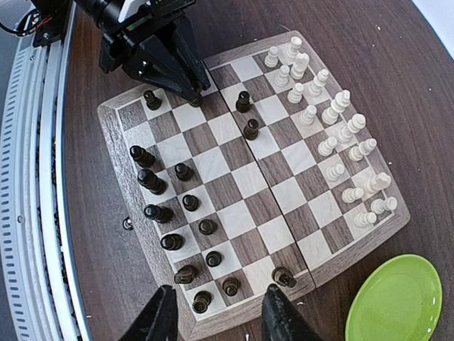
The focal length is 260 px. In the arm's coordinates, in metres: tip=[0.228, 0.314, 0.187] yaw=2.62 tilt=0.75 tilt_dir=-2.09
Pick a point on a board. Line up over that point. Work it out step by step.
Board: at (279, 215)
Spot straight below the gripper: (221, 266)
Offset right in the image ≈ 0.060 m
Offset up in the image ≈ 0.047 m
Image right, in the arm's axes = (cos(yaw), sin(yaw)) = (cos(2.62), sin(2.62)) = (-0.867, 0.498)
Image up, in the arm's axes = (-sin(yaw), cos(yaw)) = (-0.498, -0.867)
Move = offset right · image right + offset up · image up = 0.060 · (-0.867, 0.498) + 0.047 · (-0.498, -0.867) = (-0.075, -0.011) m
New position = tip + move = (0.228, 0.314) + (-0.075, -0.011) = (0.153, 0.303) m
Length of the move = √((-0.075)² + (-0.011)²) = 0.076 m
Already lined up (within 0.02 m)? 0.076 ≥ 0.02, so no
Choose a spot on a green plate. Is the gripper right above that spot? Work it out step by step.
Green plate: at (395, 307)
Spot straight below the gripper: (221, 266)
Offset right in the image ≈ 0.213 m
Offset up in the image ≈ -0.082 m
Image right, in the arm's axes = (cos(yaw), sin(yaw)) = (cos(2.62), sin(2.62)) = (-0.867, 0.498)
Image up, in the arm's axes = (-sin(yaw), cos(yaw)) = (-0.498, -0.867)
Move = offset right · image right + offset up · image up = 0.213 · (-0.867, 0.498) + (-0.082) · (-0.498, -0.867) = (-0.144, 0.177) m
New position = tip + move = (0.228, 0.314) + (-0.144, 0.177) = (0.084, 0.491) m
Length of the move = √((-0.144)² + 0.177²) = 0.228 m
Lined up (within 0.02 m)? 0.228 ≥ 0.02, so no
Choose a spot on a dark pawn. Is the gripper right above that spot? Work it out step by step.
Dark pawn: at (139, 154)
Spot straight below the gripper: (221, 266)
Offset right in the image ≈ -0.073 m
Offset up in the image ≈ 0.102 m
Image right, in the arm's axes = (cos(yaw), sin(yaw)) = (cos(2.62), sin(2.62)) = (-0.867, 0.498)
Image up, in the arm's axes = (-sin(yaw), cos(yaw)) = (-0.498, -0.867)
Move = offset right · image right + offset up · image up = -0.073 · (-0.867, 0.498) + 0.102 · (-0.498, -0.867) = (0.012, -0.125) m
New position = tip + move = (0.228, 0.314) + (0.012, -0.125) = (0.240, 0.189) m
Length of the move = √(0.012² + (-0.125)²) = 0.126 m
Lined up (within 0.02 m)? 0.126 ≥ 0.02, so no
